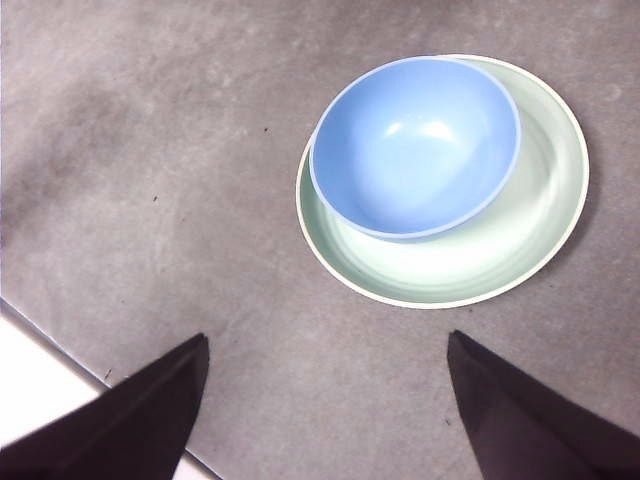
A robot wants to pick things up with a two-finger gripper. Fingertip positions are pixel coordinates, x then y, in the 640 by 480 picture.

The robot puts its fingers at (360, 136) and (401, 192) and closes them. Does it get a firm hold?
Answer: No

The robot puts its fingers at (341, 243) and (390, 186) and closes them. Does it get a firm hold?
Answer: Yes

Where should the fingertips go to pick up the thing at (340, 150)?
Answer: [[308, 193], [380, 173]]

